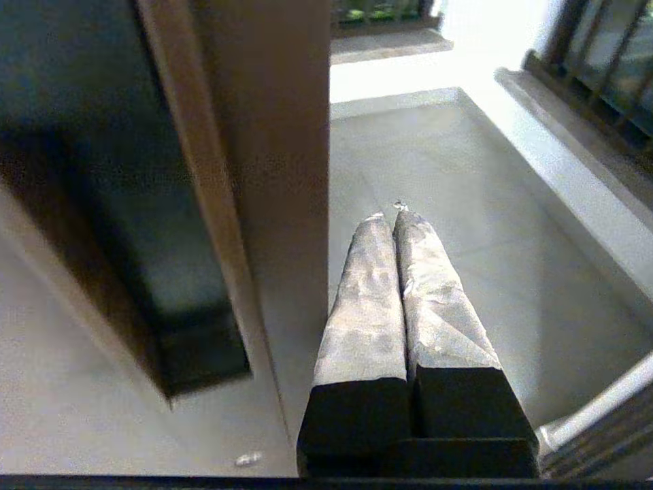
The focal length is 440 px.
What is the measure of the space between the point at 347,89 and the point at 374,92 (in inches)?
4.55

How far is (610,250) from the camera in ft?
4.394

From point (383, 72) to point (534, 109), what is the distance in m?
0.566

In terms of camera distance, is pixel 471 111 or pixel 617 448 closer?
pixel 617 448

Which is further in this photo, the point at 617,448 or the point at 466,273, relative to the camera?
the point at 466,273

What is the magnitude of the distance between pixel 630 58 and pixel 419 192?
758 mm

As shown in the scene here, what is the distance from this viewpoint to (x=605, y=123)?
4.300ft

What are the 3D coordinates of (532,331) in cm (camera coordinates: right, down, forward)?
(58.3, 24.3, 121.5)

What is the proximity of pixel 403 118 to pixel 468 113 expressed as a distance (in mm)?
285

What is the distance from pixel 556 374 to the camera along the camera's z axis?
3.730ft

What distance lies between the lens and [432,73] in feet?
5.654

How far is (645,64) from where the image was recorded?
1.266 metres

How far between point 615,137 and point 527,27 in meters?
0.534

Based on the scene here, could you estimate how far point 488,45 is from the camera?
170.2 cm

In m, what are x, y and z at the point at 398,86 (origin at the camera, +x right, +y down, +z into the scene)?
(0.284, -0.626, 1.730)

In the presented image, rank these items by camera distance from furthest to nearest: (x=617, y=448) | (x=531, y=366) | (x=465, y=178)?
(x=465, y=178), (x=531, y=366), (x=617, y=448)

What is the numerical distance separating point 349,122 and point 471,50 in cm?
54.8

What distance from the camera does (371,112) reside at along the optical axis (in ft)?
5.872

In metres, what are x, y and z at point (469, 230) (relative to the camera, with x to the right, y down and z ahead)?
(0.472, -0.050, 1.439)

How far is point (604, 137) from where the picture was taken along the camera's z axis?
1.297m

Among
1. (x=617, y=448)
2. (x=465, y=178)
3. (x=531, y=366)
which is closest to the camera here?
(x=617, y=448)

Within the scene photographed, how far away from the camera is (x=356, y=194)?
59.88 inches
